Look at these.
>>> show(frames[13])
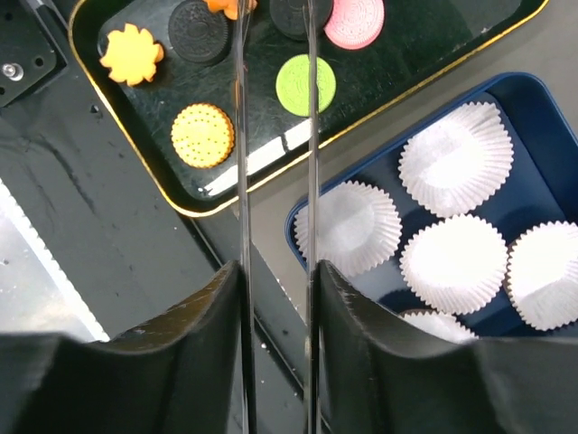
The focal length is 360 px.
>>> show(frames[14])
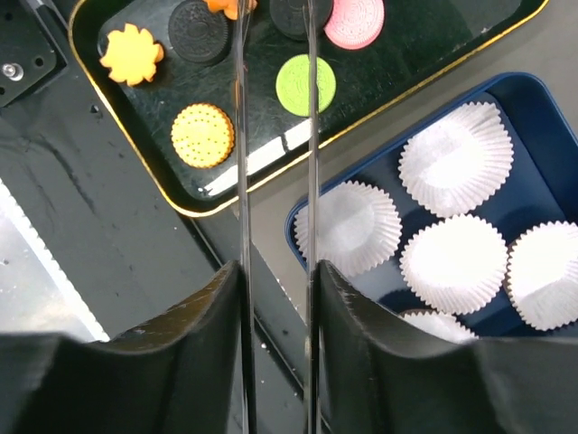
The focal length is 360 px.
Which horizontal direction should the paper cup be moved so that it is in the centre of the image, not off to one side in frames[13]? Left
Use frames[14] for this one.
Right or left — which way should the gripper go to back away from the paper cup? Left
